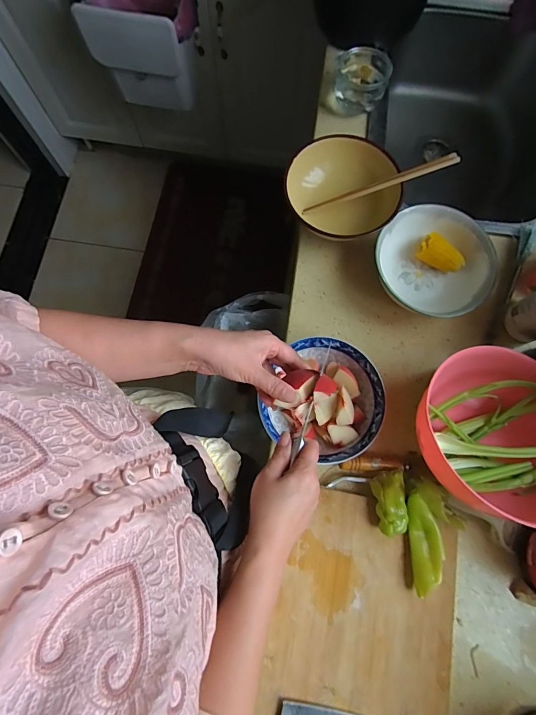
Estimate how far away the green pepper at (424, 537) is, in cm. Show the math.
Endpoints: (413, 490), (426, 596)
Real span ≈ 13.8 cm
Span in the image = √((426 − 413)² + (596 − 490)²) = 107 px
Focal length ≈ 370 px
Depth = focal length × real span / span in the image = 370 × 13.8 / 107 = 47.7 cm
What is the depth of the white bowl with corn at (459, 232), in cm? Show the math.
Endpoints: (375, 261), (497, 261)
Real span ≈ 19.2 cm
Span in the image = 497 − 375 = 122 px
Depth = focal length × real span / span in the image = 370 × 19.2 / 122 = 58.2 cm
